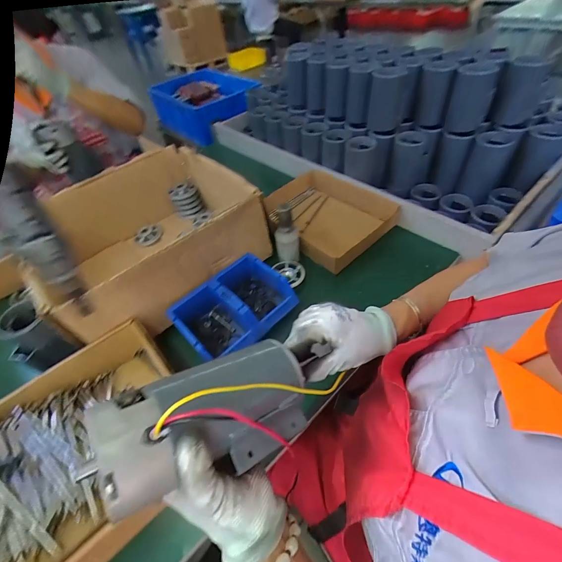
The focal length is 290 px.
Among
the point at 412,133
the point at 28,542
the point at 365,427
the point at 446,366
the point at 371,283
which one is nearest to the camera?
the point at 446,366

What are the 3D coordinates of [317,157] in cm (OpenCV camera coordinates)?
(10.5, -35.6, 83.8)

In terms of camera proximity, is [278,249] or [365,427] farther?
[278,249]

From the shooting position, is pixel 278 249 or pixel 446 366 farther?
pixel 278 249

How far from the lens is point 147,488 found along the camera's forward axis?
0.647 ft

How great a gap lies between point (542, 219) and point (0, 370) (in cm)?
125.1

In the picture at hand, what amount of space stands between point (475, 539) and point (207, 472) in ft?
0.528

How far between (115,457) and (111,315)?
38.8cm

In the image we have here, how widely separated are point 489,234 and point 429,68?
492 millimetres

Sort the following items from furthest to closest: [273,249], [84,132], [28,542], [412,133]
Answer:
[84,132] > [412,133] > [273,249] > [28,542]

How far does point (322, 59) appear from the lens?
960mm

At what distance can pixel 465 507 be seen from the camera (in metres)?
0.164

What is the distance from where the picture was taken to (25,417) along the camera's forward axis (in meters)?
0.440

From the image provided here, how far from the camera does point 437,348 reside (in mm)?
293

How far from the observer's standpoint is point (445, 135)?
0.801 metres

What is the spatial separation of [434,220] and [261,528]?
0.673 m

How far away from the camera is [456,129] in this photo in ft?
2.644

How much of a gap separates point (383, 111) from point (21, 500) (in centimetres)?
111.1

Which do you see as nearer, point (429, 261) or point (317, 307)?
point (317, 307)

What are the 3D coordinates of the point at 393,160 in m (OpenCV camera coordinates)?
(0.305, -0.328, 0.792)

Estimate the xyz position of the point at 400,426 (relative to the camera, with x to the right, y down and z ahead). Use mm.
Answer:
(99, 121, 242)

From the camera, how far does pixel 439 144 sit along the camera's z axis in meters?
0.774

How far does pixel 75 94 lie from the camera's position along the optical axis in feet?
2.614
